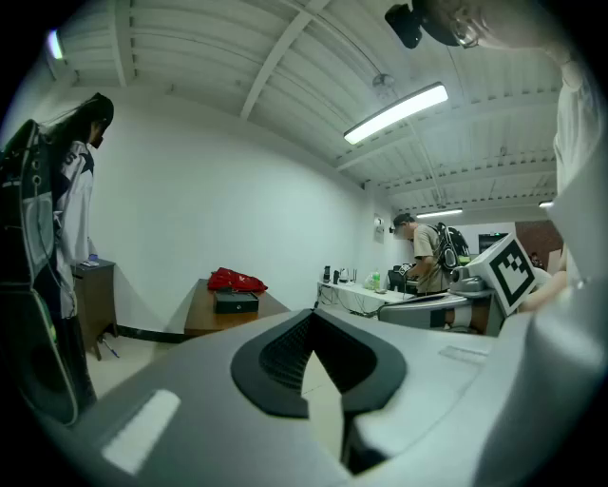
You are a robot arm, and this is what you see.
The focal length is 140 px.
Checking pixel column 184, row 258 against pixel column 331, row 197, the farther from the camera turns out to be pixel column 331, row 197.
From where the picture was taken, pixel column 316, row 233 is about 2.10 m away.
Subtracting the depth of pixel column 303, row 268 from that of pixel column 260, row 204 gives -0.33 m.
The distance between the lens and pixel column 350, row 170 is 2.62 m.
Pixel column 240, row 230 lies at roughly 1.48 m from the camera.
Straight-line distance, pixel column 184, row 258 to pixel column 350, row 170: 2.99 m.
